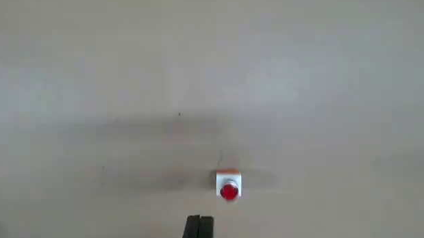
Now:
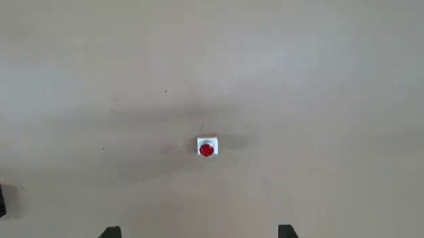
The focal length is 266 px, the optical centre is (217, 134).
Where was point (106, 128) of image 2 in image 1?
[103, 154]
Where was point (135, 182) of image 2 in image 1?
[135, 222]
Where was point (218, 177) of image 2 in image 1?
[240, 221]
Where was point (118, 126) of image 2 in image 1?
[118, 153]
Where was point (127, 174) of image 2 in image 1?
[126, 211]
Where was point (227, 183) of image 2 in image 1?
[249, 229]
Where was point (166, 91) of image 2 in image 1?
[179, 112]
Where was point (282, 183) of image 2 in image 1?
[319, 232]
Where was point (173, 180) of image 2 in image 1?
[183, 221]
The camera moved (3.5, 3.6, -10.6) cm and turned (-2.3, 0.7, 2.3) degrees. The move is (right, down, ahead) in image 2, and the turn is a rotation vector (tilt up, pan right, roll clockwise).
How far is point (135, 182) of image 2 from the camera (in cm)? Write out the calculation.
In image 1: (135, 222)
Lens distortion: small
With the camera's turn undone = (135, 222) rotated by (2.3, -0.7, -2.3) degrees = (136, 214)
Parallax in y = 214 - 182 = 32 px
Pixels from centre = 214 - 134 = 80 px
Depth = (focal length * move down - pixels from centre * move ahead) / parallax = (266 * 3.6 - 80 * (-10.6)) / 32 = (957.6 - (-848)) / 32 = 1805.6 / 32 = 56.4 cm
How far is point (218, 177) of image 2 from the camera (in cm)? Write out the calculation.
In image 1: (240, 221)
Lens distortion: small
With the camera's turn undone = (240, 221) rotated by (2.3, -0.7, -2.3) degrees = (240, 208)
Parallax in y = 208 - 177 = 31 px
Pixels from centre = 208 - 134 = 74 px
Depth = (focal length * move down - pixels from centre * move ahead) / parallax = (266 * 3.6 - 74 * (-10.6)) / 31 = (957.6 - (-784.4)) / 31 = 1742 / 31 = 56.2 cm
